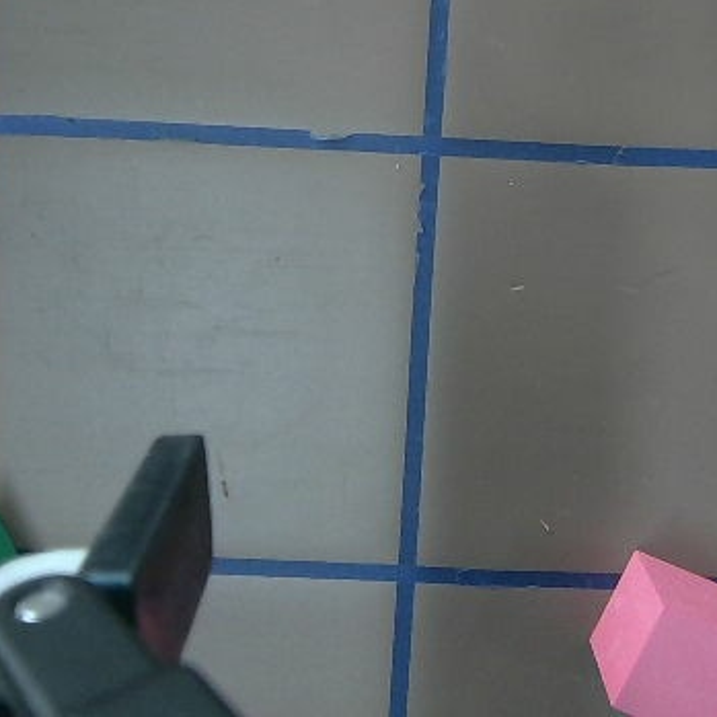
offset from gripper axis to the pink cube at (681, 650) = Right 11cm, down 23cm
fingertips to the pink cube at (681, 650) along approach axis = 27cm
